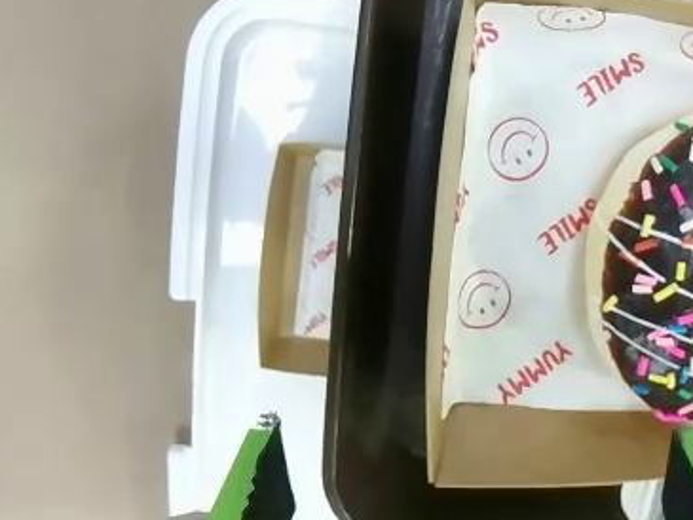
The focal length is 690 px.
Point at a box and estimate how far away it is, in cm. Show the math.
Location: (293, 336)
Edge pixels: (289, 370), (307, 145)
Size in pixels = √((307 - 289)² + (370 - 145)²) = 226 px
True size ≈ 13.0 cm
Depth = focal length × true size / size in pixels = 690 × 13.0 / 226 = 39.7 cm
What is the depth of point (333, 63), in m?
0.368
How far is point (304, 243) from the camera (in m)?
0.394
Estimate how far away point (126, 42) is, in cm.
35.7
